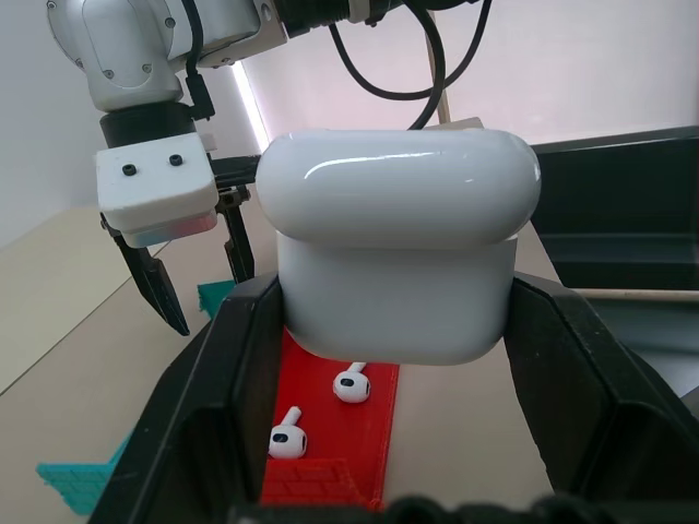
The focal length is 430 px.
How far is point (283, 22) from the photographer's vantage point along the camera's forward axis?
25.9 cm

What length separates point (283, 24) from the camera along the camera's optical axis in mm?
261

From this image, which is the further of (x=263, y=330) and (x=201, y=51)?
(x=201, y=51)

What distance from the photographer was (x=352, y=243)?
0.268 ft

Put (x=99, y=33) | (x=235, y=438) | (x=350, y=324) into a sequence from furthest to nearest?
(x=99, y=33) > (x=350, y=324) > (x=235, y=438)

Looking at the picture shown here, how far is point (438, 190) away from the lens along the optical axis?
2.85 inches

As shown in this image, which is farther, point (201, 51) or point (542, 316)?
point (201, 51)

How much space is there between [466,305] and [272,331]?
0.130 feet

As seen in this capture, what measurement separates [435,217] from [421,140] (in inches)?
0.55

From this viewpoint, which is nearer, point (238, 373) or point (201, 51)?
point (238, 373)

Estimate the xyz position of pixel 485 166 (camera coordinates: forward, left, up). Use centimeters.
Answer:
(7.2, -2.3, 1.6)

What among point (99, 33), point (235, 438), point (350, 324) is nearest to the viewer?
point (235, 438)

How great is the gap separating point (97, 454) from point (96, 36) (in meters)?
0.22

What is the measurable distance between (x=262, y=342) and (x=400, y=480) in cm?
14.1

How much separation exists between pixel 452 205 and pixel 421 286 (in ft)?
0.07

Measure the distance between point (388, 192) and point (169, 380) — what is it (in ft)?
0.15

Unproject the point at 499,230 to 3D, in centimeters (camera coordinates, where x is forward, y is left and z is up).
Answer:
(7.5, -2.6, 0.6)

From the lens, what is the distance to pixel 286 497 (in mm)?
194

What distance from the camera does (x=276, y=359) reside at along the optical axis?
0.302 feet

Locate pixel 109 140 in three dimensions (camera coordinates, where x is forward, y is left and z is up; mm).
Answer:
(226, 127, 66)

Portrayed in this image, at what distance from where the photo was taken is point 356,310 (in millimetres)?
91

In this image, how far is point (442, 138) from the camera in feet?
0.25

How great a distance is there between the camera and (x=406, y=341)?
0.298 ft
